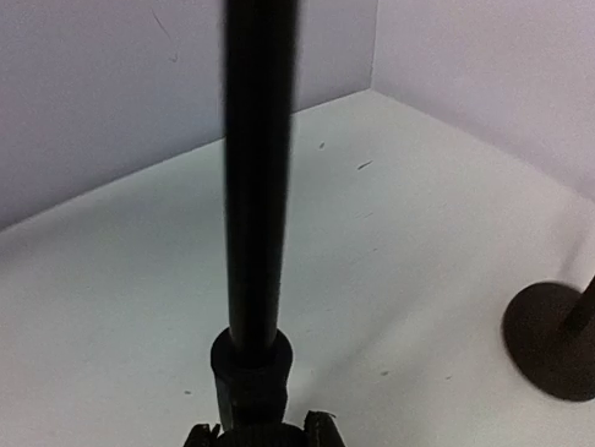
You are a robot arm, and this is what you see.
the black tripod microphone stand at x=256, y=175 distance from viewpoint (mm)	60
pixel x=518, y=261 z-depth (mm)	356
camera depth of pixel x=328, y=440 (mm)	81
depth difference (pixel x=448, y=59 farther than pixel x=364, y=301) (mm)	229
